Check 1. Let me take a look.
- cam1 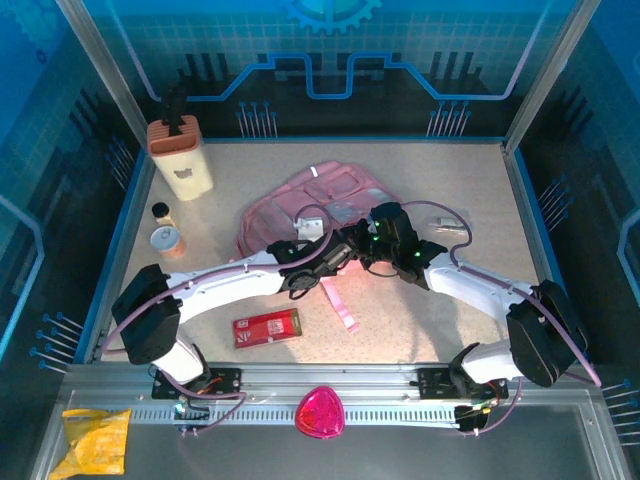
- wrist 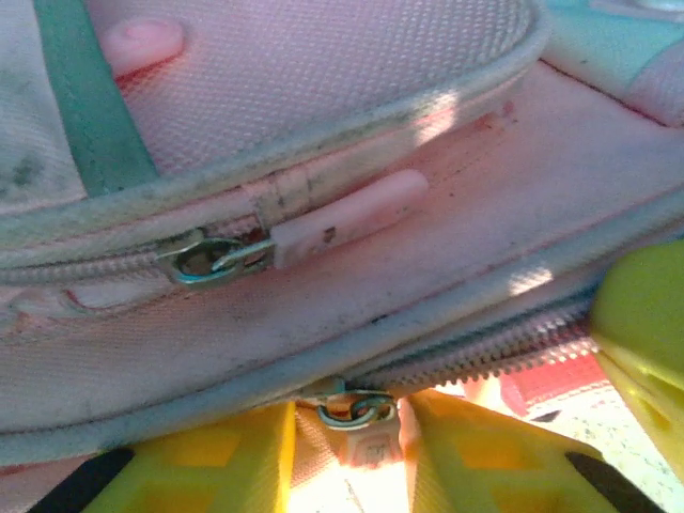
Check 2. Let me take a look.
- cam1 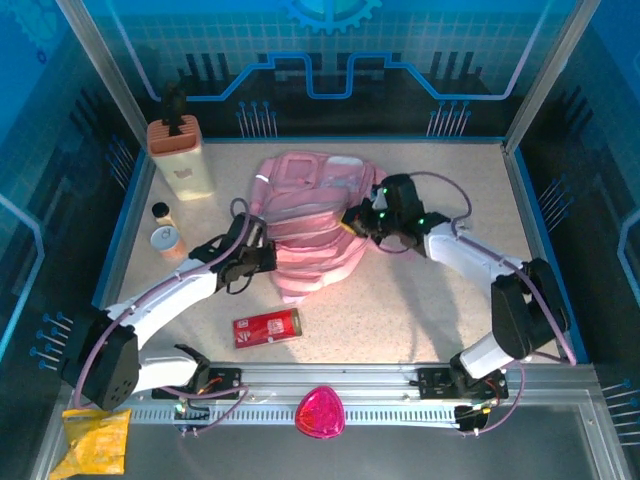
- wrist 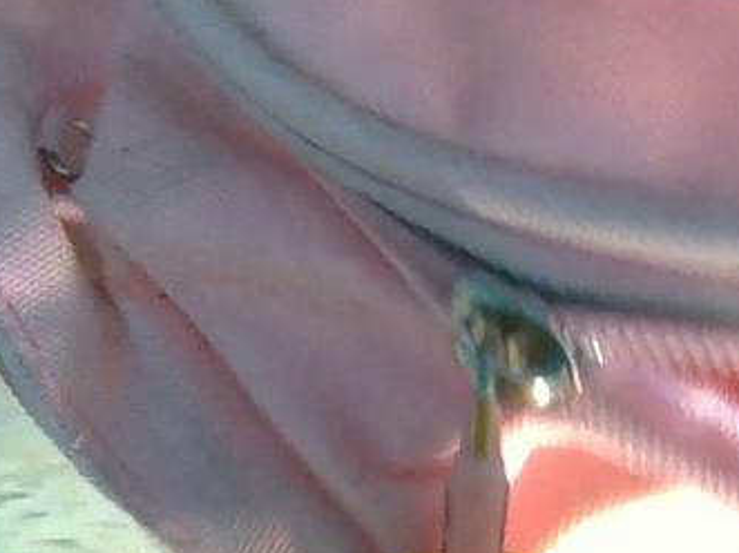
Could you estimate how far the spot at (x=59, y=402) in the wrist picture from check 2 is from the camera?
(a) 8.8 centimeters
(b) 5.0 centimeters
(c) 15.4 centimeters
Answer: c
